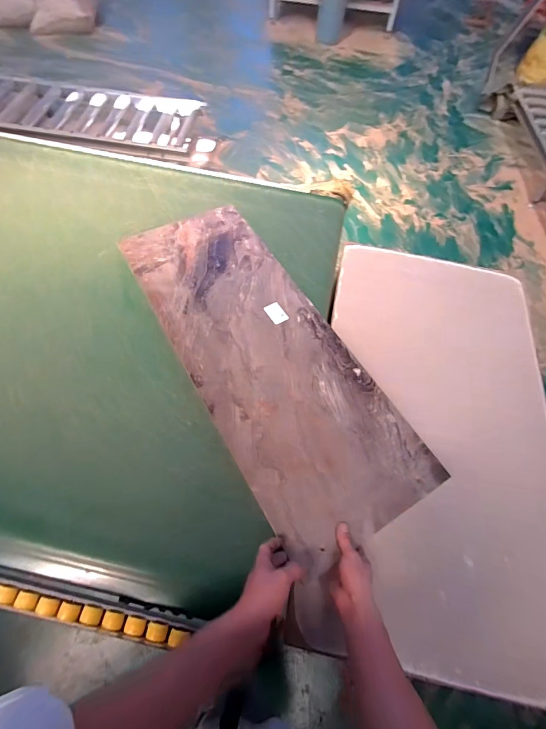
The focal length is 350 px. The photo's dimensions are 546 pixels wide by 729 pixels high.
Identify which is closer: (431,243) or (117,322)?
(117,322)

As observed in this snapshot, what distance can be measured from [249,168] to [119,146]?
33.07 inches

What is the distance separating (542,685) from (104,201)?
1.555m

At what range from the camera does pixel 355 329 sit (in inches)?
39.41

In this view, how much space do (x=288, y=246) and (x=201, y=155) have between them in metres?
1.889

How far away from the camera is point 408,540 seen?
2.396 feet

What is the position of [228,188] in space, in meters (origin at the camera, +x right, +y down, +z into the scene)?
(-0.141, -0.556, 1.096)

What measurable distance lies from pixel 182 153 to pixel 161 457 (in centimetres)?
222.0

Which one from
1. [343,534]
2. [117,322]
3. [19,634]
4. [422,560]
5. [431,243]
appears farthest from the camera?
[431,243]

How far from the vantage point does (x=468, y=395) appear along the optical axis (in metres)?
0.875

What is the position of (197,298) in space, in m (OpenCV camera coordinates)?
(-0.195, -0.171, 0.897)

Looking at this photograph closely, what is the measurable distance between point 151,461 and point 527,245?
100.86 inches

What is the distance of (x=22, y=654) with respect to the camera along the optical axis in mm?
1249

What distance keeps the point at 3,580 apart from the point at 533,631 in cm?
97.7

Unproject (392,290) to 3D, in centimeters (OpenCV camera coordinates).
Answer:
(34.3, -21.3, 99.6)

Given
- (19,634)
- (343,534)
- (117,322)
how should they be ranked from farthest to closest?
1. (19,634)
2. (117,322)
3. (343,534)

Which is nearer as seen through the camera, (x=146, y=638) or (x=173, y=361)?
(x=146, y=638)

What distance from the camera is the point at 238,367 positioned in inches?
31.61

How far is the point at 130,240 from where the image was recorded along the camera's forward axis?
0.981 metres

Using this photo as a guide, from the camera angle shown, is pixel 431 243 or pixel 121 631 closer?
pixel 121 631

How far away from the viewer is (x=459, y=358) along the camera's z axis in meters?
0.905

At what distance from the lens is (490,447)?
32.41 inches

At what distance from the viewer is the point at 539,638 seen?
2.209ft
